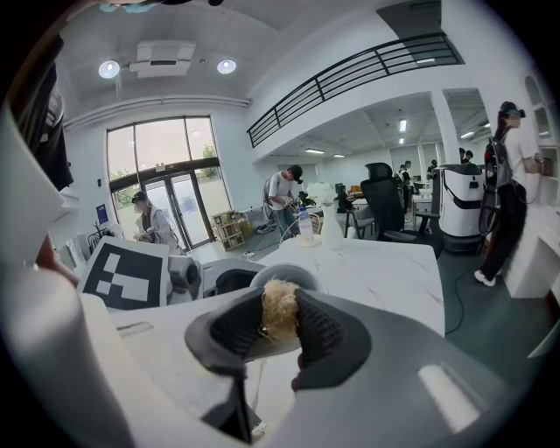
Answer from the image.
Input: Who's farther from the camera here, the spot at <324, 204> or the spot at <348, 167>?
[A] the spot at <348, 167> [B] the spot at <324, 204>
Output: [A] the spot at <348, 167>
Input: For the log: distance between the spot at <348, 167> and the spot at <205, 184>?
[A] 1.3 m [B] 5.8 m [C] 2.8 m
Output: [B] 5.8 m
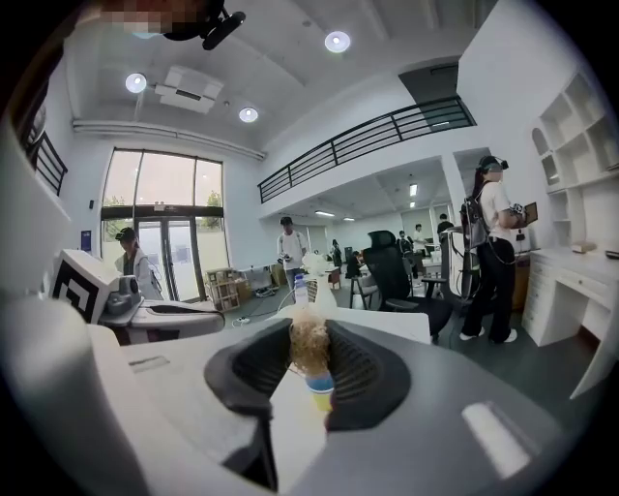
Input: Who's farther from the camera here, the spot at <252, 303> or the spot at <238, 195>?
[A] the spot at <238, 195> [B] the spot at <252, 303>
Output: [A] the spot at <238, 195>
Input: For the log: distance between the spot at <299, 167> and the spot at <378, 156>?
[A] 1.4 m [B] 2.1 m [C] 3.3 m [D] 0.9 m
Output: [B] 2.1 m
